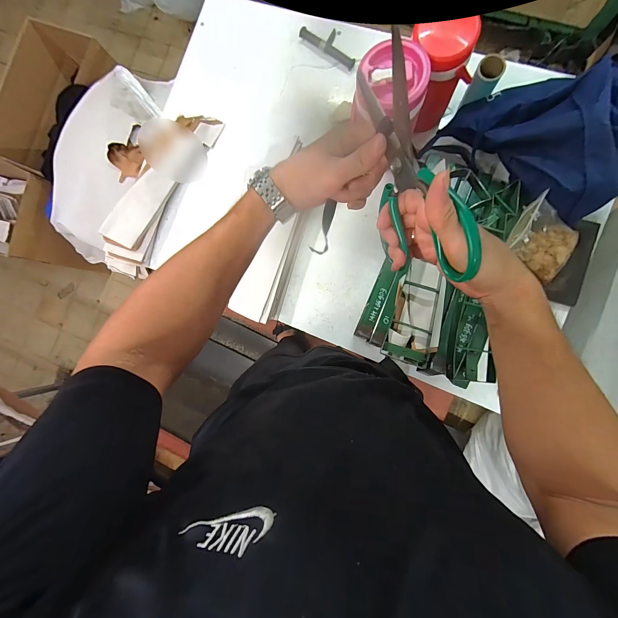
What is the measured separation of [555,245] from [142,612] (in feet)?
2.849

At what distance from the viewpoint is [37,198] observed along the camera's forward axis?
1248 mm

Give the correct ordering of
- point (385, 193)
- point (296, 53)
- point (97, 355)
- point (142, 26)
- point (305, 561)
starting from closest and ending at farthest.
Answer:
point (305, 561) → point (97, 355) → point (385, 193) → point (296, 53) → point (142, 26)

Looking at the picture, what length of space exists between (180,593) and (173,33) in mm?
2551

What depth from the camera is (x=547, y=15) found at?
134.7 cm

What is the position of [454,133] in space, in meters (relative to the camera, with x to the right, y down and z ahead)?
(0.349, -0.419, 0.698)

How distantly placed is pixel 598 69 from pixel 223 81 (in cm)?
89.9

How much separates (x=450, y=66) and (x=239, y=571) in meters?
0.806

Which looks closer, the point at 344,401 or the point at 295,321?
the point at 344,401

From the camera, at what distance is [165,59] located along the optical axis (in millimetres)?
1782

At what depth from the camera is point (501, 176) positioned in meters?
0.745

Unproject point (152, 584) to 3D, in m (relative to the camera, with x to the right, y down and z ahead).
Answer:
(-0.069, 0.122, 0.129)

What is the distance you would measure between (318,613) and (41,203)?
1.728 m

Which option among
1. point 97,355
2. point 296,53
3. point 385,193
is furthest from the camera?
point 296,53

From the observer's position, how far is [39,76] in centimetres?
139.8

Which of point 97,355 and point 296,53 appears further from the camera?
point 296,53

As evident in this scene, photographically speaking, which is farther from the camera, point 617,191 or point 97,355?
point 617,191

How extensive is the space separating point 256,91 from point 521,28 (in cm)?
152.2

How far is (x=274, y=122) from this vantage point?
0.877 meters

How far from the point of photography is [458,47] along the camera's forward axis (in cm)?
55.6

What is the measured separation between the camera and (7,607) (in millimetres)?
122

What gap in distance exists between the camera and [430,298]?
653mm

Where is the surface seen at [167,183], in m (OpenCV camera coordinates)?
(-0.403, -0.356, 0.830)
